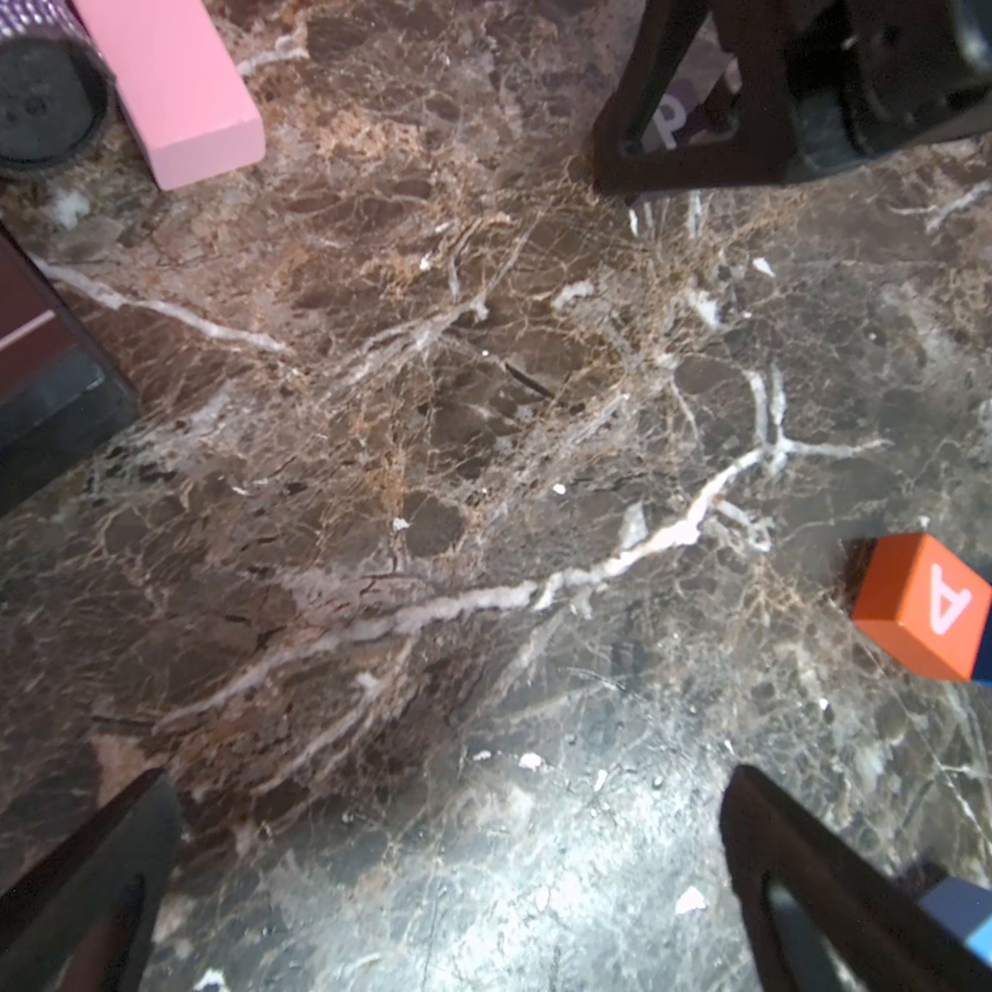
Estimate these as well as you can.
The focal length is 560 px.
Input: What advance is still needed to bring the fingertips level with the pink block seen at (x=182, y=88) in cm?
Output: Around 9.9 cm
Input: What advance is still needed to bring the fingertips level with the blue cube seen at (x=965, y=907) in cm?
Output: Around 2.3 cm
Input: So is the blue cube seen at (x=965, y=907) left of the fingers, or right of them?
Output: Right
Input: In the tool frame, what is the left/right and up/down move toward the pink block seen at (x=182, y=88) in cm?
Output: 6.4 cm to the left, 10.7 cm up
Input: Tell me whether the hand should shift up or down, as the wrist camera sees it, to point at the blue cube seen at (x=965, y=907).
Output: Down
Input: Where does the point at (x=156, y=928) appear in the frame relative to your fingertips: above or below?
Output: Below
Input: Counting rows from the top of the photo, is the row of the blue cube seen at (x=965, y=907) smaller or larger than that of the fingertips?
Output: Larger
